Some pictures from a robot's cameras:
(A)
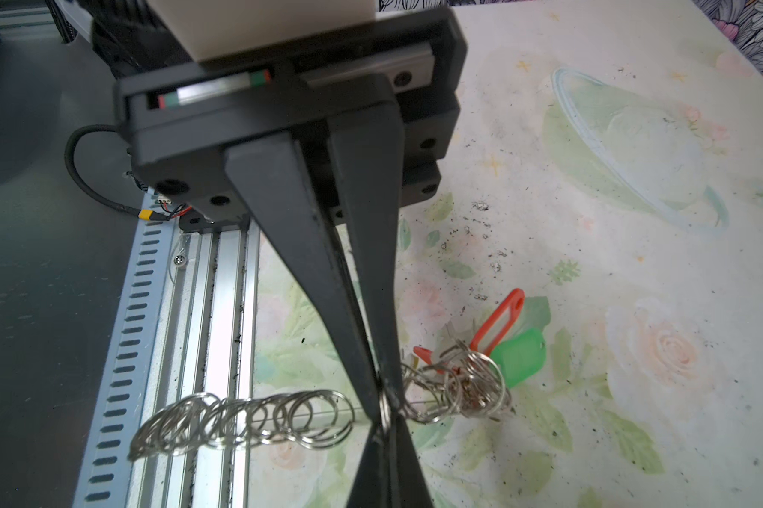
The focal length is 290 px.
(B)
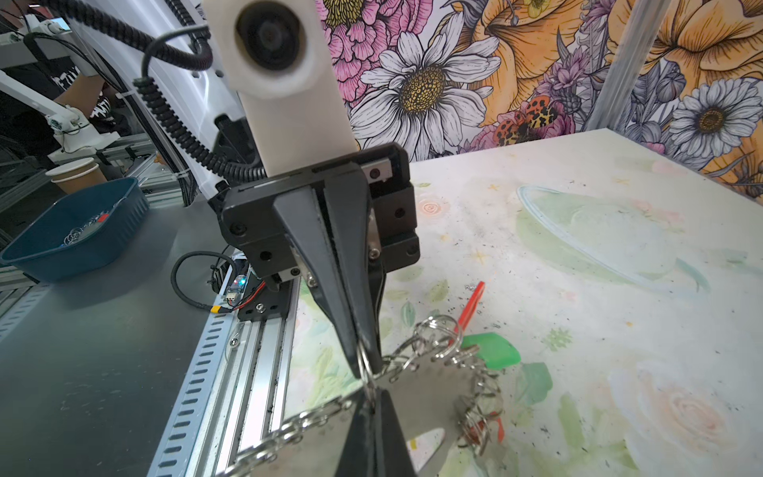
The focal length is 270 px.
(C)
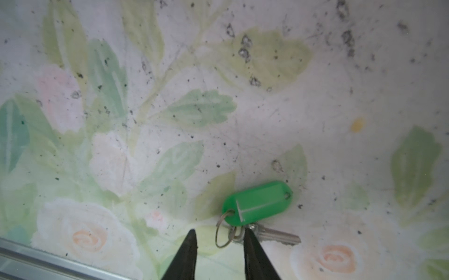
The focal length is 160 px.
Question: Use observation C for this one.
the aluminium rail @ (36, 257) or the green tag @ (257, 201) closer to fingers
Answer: green tag

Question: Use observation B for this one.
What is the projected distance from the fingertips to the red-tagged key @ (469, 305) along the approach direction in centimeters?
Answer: 21.6

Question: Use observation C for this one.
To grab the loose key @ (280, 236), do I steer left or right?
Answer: right

